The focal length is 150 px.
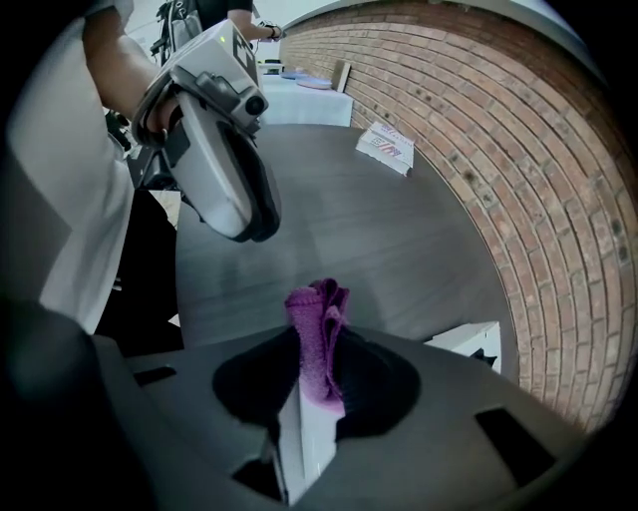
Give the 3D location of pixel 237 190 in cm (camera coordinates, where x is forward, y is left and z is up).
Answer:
(6.4, 3.8, 3.0)

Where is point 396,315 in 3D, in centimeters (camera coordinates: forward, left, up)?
(21.2, -12.6, -10.0)

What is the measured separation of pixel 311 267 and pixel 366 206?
17.7cm

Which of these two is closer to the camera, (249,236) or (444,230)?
(249,236)

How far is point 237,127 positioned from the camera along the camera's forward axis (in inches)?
3.94

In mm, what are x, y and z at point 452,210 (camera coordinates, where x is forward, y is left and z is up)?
(376, -432, 136)

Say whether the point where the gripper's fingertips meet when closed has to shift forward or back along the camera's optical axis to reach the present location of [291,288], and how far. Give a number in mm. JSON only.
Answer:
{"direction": "forward", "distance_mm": 96}

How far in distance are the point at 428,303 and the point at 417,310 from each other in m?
0.032

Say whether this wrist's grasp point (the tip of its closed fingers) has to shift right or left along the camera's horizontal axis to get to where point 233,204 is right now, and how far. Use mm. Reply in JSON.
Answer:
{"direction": "left", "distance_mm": 31}

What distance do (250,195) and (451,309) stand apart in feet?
1.230

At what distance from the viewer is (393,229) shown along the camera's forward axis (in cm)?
28.3

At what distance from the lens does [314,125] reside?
0.415 m

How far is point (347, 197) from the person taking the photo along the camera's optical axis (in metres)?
0.294

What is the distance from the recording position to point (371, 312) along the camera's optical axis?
8.19 inches

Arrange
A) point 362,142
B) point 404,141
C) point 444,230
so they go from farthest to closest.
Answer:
point 404,141 > point 362,142 > point 444,230

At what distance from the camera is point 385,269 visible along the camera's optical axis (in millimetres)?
241

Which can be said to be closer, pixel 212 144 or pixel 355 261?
pixel 212 144

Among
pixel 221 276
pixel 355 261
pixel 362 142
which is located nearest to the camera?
pixel 221 276

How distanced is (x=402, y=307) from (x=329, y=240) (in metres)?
0.165

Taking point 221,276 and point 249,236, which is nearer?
point 249,236

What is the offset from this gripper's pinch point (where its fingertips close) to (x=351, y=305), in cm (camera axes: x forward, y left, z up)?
(10.1, -5.7, -2.4)

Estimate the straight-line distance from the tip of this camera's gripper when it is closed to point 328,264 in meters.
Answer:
0.128

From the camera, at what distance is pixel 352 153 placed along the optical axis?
0.373 metres

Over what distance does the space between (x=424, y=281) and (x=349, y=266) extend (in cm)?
15.6

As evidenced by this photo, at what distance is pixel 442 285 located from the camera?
0.252 meters

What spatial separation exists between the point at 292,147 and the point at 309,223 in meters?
0.242

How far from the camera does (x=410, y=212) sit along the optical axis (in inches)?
12.48
